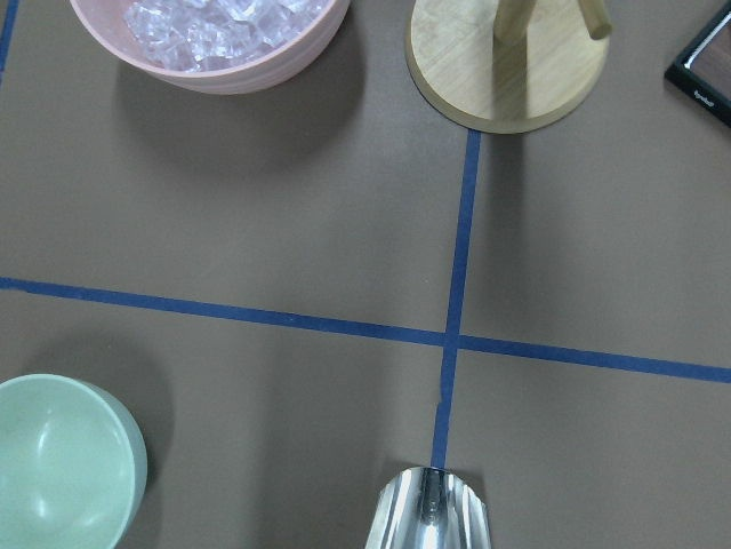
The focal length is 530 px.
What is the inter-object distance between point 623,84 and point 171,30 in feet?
1.074

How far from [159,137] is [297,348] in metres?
0.201

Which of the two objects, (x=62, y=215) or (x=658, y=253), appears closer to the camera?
(x=658, y=253)

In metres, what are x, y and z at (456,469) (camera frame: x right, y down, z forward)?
(0.063, 0.138, 0.372)

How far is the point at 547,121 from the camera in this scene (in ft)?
1.267

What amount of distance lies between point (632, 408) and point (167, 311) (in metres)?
0.345

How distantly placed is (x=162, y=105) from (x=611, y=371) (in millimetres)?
394

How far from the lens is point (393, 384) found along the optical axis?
1.254 feet

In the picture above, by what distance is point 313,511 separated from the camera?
37.8cm

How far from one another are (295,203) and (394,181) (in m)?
0.077

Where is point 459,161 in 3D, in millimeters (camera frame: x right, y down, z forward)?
(69, -83, 395)

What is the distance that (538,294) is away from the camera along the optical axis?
380 mm

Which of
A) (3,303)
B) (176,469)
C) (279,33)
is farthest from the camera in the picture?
(3,303)

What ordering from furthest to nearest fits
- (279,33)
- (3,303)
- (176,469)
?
(3,303) → (176,469) → (279,33)

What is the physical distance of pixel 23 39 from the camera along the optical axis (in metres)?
0.441

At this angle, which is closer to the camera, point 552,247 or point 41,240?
point 552,247

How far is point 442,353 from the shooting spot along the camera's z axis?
0.381 meters

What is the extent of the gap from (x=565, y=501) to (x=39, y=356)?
40.6 cm

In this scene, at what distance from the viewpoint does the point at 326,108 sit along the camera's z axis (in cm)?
41.0

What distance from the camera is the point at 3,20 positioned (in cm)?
44.4

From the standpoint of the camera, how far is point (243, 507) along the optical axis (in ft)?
1.256

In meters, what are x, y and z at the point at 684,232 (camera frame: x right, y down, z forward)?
(0.226, -0.028, 0.375)

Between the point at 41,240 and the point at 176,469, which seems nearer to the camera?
the point at 176,469
